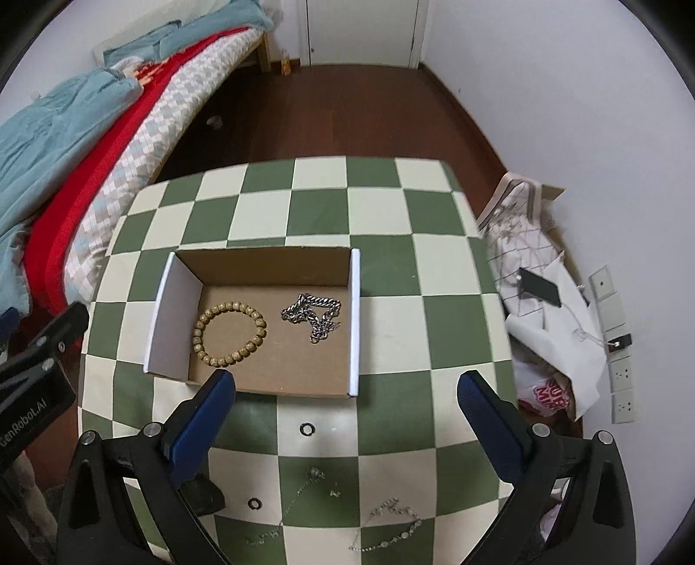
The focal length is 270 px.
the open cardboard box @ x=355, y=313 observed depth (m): 0.198
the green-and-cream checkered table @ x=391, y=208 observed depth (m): 0.328
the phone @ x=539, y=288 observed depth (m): 0.551
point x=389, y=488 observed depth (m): 0.204
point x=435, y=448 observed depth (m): 0.220
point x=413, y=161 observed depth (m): 0.370
